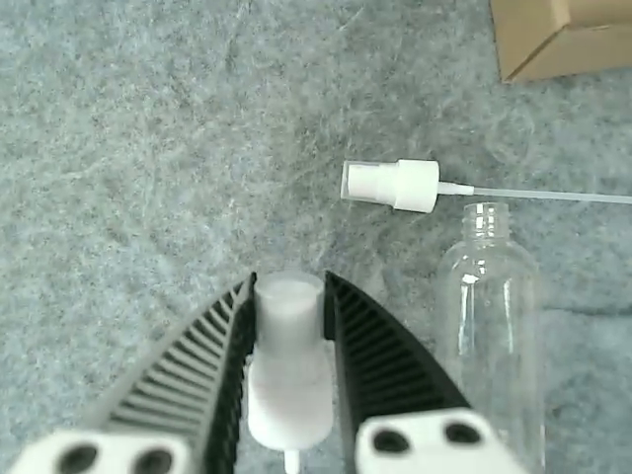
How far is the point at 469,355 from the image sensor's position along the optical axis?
0.193m

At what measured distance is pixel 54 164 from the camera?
0.724ft

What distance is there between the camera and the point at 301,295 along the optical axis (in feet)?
0.418

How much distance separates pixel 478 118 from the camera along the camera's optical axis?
20.9cm

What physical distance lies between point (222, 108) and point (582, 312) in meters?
0.192

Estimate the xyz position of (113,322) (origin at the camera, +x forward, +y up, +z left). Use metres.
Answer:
(0.216, -0.040, 0.098)

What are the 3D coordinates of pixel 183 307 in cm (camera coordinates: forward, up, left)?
(21.4, -3.2, 6.3)

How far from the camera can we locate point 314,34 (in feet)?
0.704

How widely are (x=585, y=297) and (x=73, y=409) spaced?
0.800 ft

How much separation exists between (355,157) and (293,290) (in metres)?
0.101

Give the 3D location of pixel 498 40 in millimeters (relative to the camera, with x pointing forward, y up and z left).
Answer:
(214, 95, -88)

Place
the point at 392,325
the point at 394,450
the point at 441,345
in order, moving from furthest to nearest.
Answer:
the point at 441,345 > the point at 392,325 > the point at 394,450

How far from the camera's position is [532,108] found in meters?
0.208

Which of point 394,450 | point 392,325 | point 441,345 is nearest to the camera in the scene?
point 394,450

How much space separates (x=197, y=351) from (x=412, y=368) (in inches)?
1.88

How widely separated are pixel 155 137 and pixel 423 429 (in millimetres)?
190

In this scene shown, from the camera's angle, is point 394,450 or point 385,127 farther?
point 385,127

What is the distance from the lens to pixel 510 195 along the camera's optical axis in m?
0.207

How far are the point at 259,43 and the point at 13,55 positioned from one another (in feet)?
0.407

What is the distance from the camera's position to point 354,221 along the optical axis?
21.0cm

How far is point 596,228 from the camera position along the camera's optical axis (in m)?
0.204

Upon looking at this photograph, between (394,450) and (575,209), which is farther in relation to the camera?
(575,209)

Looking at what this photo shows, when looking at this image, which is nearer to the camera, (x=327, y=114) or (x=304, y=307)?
(x=304, y=307)
